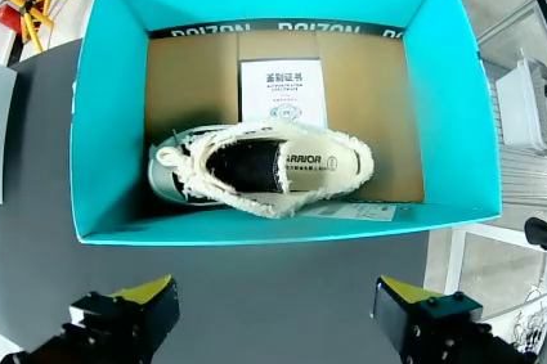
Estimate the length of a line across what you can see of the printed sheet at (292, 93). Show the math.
Real size ≈ 11.0 cm
Edges: (241, 93), (323, 93)
Apparent size = 323 - 241 = 82 px
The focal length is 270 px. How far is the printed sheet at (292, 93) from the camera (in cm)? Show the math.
Distance from the camera = focal length × real size / apparent size = 270 × 11.0 / 82 = 36.2 cm
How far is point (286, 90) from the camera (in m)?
0.35
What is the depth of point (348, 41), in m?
0.34
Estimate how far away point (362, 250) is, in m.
0.35
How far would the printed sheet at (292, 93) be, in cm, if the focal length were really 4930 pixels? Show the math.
Distance from the camera = focal length × real size / apparent size = 4930 × 11.0 / 82 = 661.3 cm
